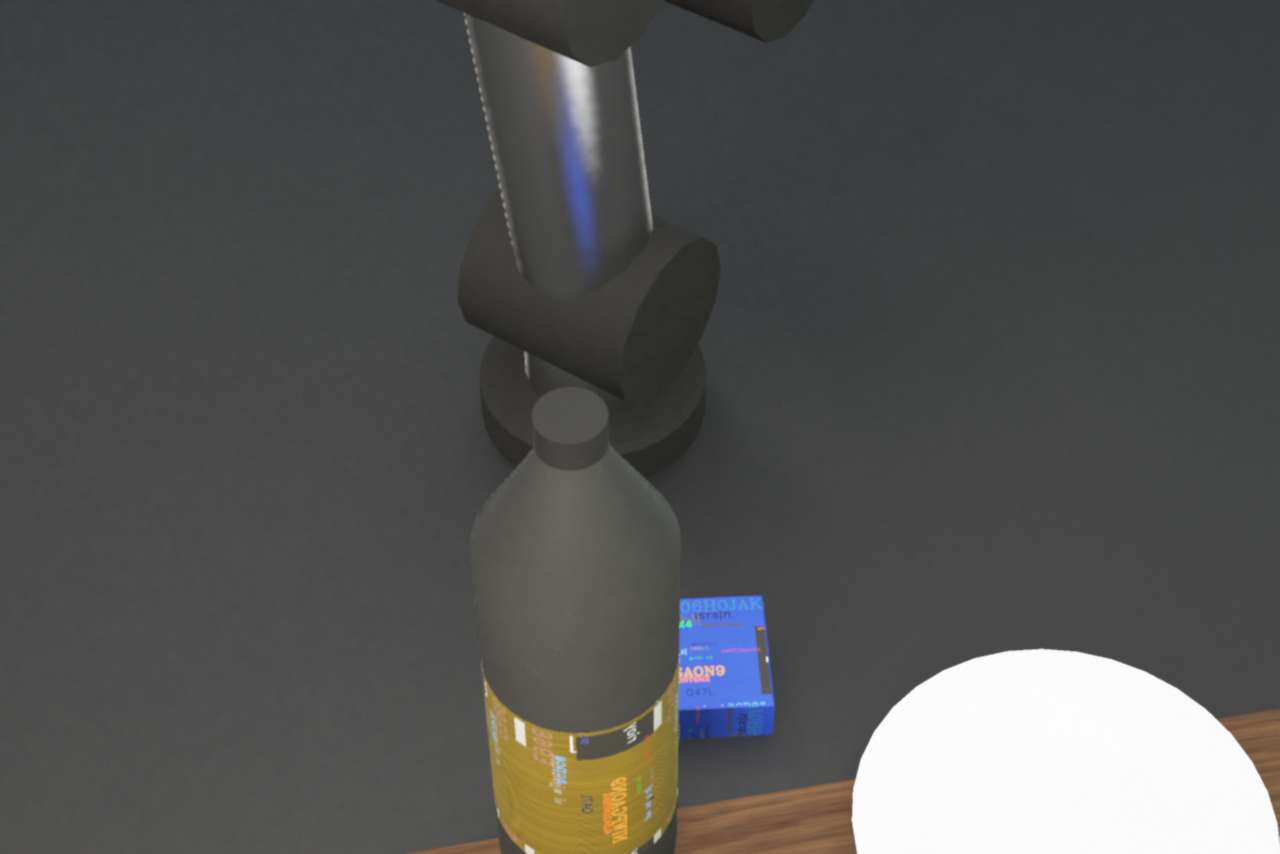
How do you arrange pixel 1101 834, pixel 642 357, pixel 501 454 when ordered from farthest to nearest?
1. pixel 501 454
2. pixel 642 357
3. pixel 1101 834

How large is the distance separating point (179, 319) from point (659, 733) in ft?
1.628

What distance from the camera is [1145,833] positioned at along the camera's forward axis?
43.16 inches

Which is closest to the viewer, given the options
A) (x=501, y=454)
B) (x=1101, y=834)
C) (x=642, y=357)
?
(x=1101, y=834)

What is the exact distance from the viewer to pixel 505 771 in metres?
1.010

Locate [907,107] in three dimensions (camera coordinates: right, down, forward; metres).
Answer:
(0.176, -0.210, 1.467)

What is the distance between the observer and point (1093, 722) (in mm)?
1136

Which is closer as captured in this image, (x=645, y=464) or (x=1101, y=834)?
(x=1101, y=834)

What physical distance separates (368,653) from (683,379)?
0.779ft

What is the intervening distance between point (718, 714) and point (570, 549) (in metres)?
0.265

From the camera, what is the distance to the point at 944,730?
3.704 ft

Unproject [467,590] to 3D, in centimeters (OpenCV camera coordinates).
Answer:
(-9.3, 8.8, 120.4)

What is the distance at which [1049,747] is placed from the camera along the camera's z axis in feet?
3.707

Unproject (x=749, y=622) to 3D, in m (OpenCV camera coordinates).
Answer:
(0.057, 0.101, 1.155)

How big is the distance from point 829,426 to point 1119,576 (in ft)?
0.612

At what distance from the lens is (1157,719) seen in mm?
1131

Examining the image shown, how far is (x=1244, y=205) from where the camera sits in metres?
1.403

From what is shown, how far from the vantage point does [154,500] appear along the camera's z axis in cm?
124.7

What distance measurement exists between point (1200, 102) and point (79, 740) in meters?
0.824

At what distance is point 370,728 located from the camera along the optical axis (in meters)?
1.145

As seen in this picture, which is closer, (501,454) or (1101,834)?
(1101,834)

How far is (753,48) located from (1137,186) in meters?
0.277
